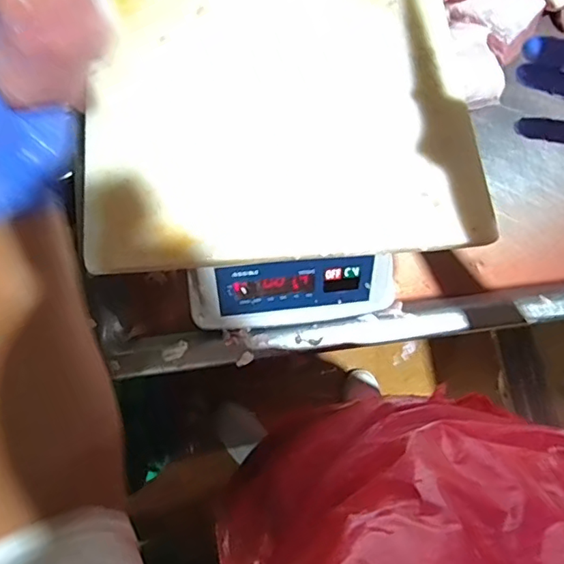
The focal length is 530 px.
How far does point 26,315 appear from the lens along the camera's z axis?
32.1 centimetres

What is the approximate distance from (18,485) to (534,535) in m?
0.256

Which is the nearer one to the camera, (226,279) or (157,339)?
(226,279)

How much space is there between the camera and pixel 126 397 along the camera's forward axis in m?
1.321

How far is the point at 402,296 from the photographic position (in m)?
0.656

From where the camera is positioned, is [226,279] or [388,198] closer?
[388,198]

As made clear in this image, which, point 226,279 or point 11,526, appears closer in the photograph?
point 11,526

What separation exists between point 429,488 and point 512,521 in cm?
3.3

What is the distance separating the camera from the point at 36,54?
0.276 metres

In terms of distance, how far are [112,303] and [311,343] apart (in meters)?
0.236

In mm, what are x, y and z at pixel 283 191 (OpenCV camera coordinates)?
(1, -88, 502)

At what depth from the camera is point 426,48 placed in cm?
51.6

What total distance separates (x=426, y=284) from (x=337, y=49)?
30.2 cm

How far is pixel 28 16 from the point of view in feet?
0.851

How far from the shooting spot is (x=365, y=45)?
0.527m

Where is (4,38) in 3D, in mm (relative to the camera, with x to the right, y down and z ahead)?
(-156, -137, 273)

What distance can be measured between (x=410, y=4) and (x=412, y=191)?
207mm

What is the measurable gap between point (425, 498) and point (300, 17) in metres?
0.467

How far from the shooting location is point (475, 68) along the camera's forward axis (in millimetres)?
657

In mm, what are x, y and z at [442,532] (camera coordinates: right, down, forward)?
(61, 95, 219)

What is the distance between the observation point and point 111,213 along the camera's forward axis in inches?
18.15

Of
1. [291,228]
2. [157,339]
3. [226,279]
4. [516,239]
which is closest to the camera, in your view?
[291,228]

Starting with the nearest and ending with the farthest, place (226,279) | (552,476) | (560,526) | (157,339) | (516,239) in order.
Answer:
1. (560,526)
2. (552,476)
3. (226,279)
4. (157,339)
5. (516,239)
